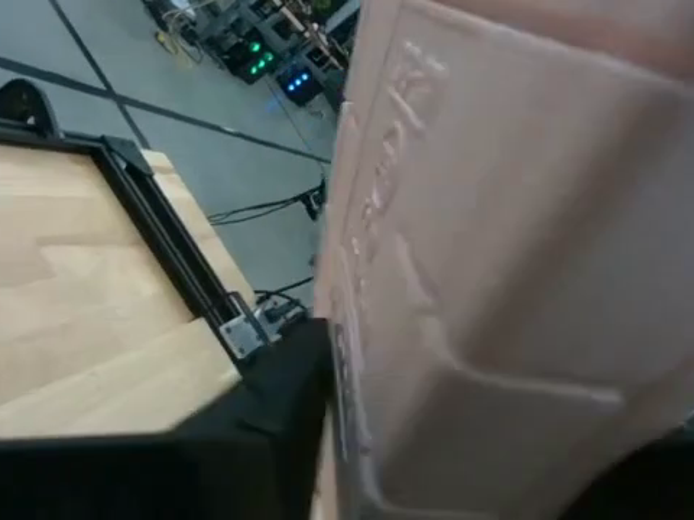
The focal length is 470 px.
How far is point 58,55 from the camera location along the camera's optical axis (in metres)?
2.407

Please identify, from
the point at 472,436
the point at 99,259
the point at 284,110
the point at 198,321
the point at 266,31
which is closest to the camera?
the point at 472,436

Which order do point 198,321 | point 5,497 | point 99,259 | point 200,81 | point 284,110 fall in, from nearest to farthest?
1. point 5,497
2. point 198,321
3. point 99,259
4. point 200,81
5. point 284,110

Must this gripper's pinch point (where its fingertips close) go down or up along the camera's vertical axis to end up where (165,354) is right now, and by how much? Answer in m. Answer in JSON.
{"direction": "down", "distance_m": 0.042}

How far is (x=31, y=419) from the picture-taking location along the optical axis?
0.216 metres

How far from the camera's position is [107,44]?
289.6 cm

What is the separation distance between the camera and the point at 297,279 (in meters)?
3.141

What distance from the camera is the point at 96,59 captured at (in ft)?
8.788

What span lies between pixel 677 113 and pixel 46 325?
491 mm

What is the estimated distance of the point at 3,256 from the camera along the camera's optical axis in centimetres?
42.7

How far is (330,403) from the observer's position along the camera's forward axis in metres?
0.092

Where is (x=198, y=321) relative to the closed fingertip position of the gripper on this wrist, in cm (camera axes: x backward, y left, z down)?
(-26.2, 13.0, 2.8)

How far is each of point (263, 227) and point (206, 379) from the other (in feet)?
9.542

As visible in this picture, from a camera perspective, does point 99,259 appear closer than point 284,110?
Yes

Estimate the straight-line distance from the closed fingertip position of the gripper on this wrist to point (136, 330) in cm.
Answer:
47.6

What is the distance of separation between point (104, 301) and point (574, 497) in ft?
1.710

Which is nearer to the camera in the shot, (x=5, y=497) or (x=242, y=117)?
(x=5, y=497)

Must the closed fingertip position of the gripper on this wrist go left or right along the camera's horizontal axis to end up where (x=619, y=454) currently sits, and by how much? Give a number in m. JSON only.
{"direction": "right", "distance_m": 0.018}

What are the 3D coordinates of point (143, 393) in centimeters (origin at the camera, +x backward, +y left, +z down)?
(-27.5, 11.8, 7.8)

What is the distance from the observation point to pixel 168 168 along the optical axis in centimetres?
78.0

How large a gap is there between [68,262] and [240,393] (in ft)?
1.628

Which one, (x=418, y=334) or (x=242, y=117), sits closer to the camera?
(x=418, y=334)

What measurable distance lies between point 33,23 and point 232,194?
1354 millimetres

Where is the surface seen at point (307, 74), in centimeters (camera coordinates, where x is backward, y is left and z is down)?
(-527.9, 44.3, -208.6)

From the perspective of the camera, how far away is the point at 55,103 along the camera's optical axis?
2.171 m

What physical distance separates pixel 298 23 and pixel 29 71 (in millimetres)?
3178

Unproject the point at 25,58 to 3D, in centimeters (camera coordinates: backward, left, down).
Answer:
(-216.2, 145.8, -91.5)
